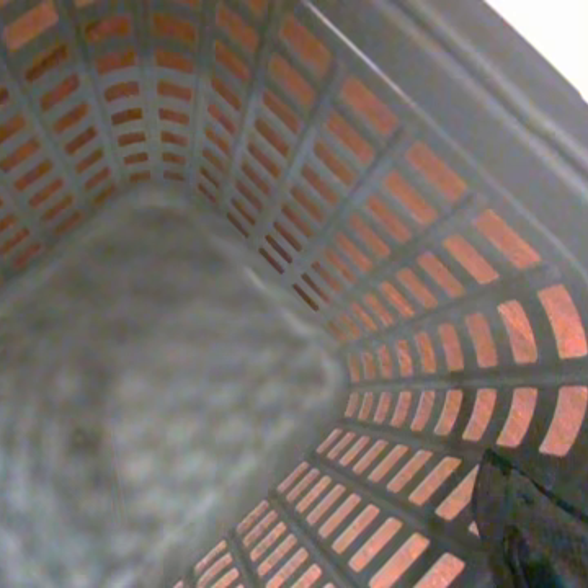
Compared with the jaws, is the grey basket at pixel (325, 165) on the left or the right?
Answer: The grey basket at pixel (325, 165)? right.
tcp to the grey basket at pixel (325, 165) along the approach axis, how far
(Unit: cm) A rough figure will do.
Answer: Still 17 cm.
